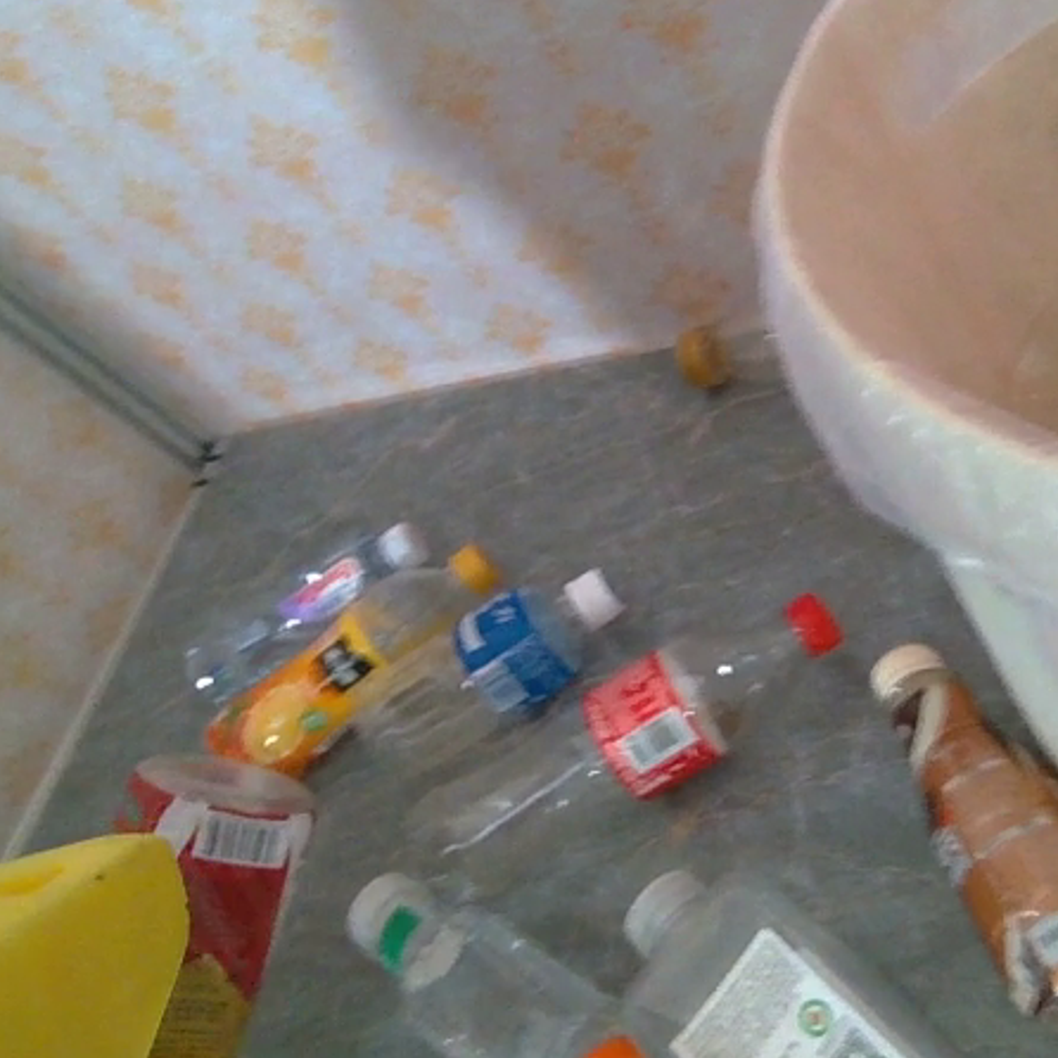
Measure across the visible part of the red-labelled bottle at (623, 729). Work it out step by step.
Real size ≈ 5.9 cm
Edge pixels: (597, 686), (660, 792)
Size in pixels = √((660 − 597)² + (792 − 686)²) = 123 px
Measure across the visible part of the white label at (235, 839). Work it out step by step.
Real size ≈ 3.3 cm
Edge pixels: (198, 833), (287, 848)
Size in pixels = √((287 − 198)² + (848 − 833)²) = 90 px
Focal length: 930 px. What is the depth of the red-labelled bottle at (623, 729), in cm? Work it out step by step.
Distance from the camera = focal length × real size / size in pixels = 930 × 5.9 / 123 = 44.6 cm
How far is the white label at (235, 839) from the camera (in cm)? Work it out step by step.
Distance from the camera = focal length × real size / size in pixels = 930 × 3.3 / 90 = 34.1 cm
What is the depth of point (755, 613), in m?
0.517
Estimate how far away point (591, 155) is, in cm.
56.0
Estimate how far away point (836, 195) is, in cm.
24.4
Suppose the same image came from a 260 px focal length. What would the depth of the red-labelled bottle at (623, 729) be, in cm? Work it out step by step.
Distance from the camera = focal length × real size / size in pixels = 260 × 5.9 / 123 = 12.5 cm
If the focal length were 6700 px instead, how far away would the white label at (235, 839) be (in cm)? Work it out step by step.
Distance from the camera = focal length × real size / size in pixels = 6700 × 3.3 / 90 = 245.7 cm
